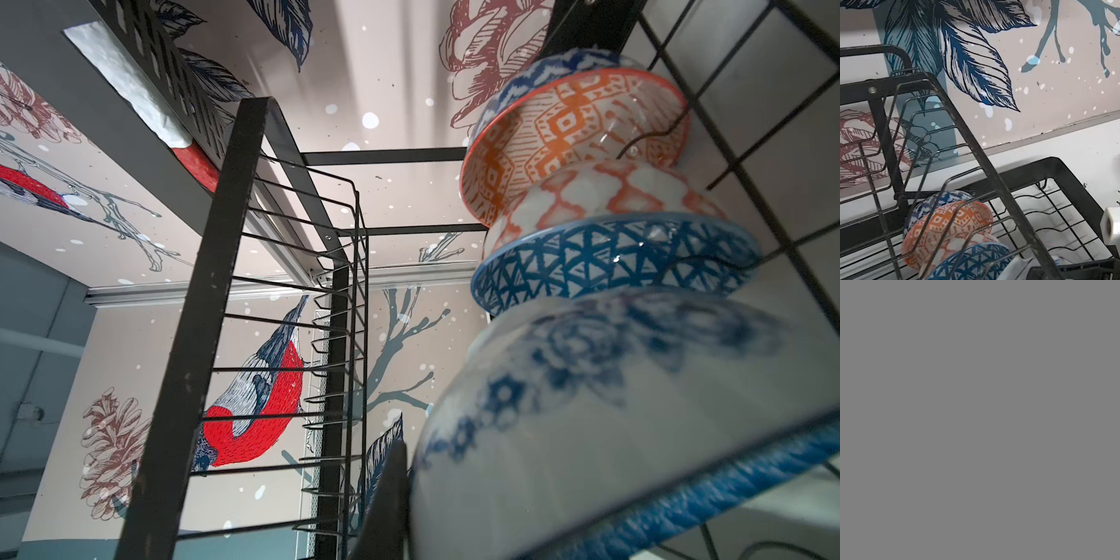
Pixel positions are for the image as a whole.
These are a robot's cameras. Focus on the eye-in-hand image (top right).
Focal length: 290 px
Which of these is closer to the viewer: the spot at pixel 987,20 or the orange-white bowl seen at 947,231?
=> the orange-white bowl seen at 947,231
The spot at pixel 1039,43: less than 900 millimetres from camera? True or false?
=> true
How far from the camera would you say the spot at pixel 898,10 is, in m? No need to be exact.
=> 0.46 metres
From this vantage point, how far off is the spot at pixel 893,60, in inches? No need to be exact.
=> 19 inches
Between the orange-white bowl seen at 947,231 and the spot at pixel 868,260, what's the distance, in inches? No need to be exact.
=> 6 inches
